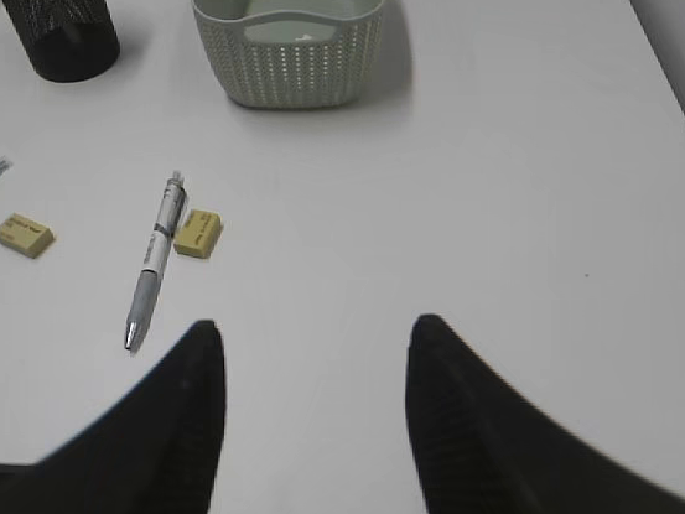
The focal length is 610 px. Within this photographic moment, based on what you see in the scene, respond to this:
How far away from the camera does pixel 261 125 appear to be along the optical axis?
48.2cm

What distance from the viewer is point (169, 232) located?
1.343ft

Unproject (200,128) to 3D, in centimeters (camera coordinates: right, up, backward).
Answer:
(-11.4, 10.3, -48.0)

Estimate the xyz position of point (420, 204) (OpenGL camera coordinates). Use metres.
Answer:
(0.056, 0.037, -0.434)

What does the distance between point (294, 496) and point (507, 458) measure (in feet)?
0.875

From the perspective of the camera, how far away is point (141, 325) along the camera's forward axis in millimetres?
369

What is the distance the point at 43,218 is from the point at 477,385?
40.6cm

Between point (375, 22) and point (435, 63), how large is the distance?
106 mm

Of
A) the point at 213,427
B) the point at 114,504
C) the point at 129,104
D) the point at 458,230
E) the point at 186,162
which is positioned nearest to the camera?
the point at 114,504

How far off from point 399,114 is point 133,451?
44.4cm

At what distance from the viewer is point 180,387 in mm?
91

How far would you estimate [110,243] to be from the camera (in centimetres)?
41.1

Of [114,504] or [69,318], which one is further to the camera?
[69,318]

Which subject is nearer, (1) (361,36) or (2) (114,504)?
(2) (114,504)

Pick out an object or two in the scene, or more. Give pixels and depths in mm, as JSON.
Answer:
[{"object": "pen", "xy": [152, 261], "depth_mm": 392}, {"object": "basket", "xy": [290, 19], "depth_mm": 426}]

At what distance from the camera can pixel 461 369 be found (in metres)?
0.097

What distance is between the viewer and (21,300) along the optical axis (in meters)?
0.385

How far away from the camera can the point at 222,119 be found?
486mm
